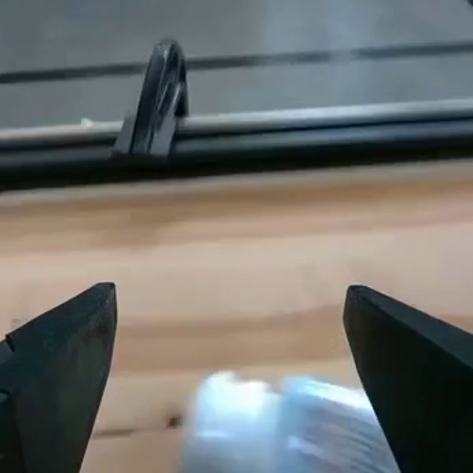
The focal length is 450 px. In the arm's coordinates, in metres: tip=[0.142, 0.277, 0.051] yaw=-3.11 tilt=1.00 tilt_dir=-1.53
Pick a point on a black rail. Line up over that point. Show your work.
Black rail: at (307, 121)
Where the gripper would land: (232, 386)
Offset right in the image ≈ 0.042 m
Offset up in the image ≈ 0.124 m
Image right, in the arm's axes = (cos(yaw), sin(yaw)) = (cos(-3.11), sin(-3.11)) = (-1.000, -0.032)
Image up, in the arm's axes = (-sin(yaw), cos(yaw)) = (0.032, -1.000)
Move = offset right × image right + offset up × image up = 0.042 × (-1.000, -0.032) + 0.124 × (0.032, -1.000) = (-0.038, -0.125) m
Goal = tip + move = (0.142, 0.277) + (-0.038, -0.125) = (0.104, 0.152) m
Distance to move = √((-0.038)² + (-0.125)²) = 0.131 m
Lined up before the move (within 0.02 m)? 0.131 ≥ 0.02, so no
